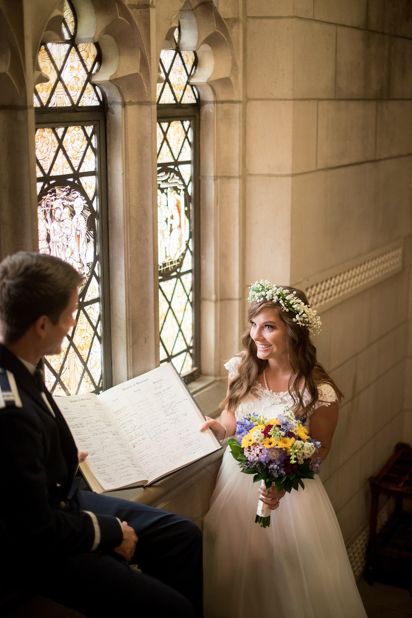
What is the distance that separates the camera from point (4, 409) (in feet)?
5.06

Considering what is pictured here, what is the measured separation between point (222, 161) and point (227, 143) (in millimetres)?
93

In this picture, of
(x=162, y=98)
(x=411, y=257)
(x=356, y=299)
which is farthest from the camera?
(x=411, y=257)

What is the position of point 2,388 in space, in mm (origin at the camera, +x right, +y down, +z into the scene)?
(-491, 190, 1584)

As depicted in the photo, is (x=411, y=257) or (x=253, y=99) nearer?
(x=253, y=99)

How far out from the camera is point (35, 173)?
221cm

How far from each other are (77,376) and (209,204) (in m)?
1.19

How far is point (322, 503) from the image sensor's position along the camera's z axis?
292 cm

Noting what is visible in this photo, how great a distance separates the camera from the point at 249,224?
11.4 ft

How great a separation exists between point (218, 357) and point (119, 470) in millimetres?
1250

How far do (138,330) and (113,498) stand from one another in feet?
2.91

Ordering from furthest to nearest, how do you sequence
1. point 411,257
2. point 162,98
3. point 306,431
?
point 411,257 > point 162,98 > point 306,431

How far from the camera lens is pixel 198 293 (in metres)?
3.54

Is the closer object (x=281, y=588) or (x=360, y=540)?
(x=281, y=588)

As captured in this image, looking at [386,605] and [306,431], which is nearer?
[306,431]

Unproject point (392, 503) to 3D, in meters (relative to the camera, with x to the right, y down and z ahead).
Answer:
(1.53, 1.58, 5.35)

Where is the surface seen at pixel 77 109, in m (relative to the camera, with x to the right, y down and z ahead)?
(-0.51, -0.79, 2.61)

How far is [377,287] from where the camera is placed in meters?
4.64

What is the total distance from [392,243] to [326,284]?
3.97ft

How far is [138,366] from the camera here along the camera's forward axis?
9.59 feet

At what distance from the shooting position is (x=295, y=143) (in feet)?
10.9

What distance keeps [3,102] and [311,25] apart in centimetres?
187

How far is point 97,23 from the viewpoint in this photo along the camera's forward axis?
249 cm
